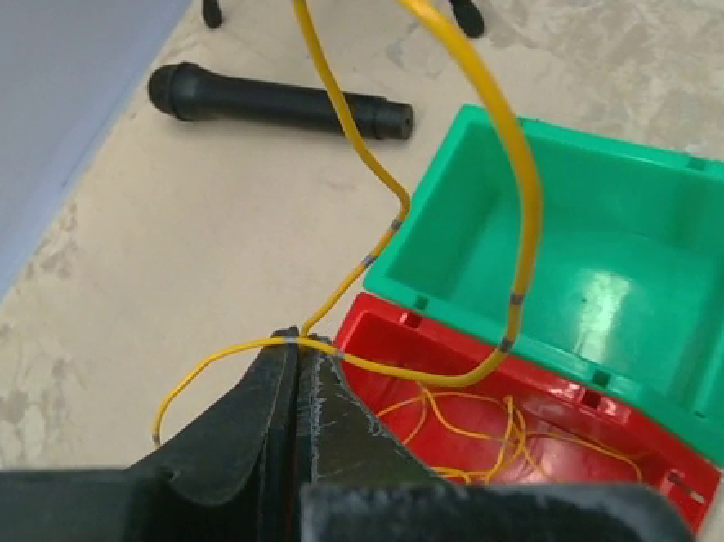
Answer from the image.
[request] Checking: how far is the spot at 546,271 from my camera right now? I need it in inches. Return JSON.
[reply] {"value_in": 15.0}
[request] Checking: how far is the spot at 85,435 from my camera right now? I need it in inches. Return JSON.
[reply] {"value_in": 17.9}
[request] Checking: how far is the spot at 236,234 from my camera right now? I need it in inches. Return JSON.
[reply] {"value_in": 18.8}
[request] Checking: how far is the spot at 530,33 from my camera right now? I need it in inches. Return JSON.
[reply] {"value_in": 17.9}
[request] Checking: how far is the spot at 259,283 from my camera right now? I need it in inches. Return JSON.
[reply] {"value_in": 17.8}
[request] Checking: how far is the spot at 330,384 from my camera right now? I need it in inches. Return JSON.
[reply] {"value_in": 4.3}
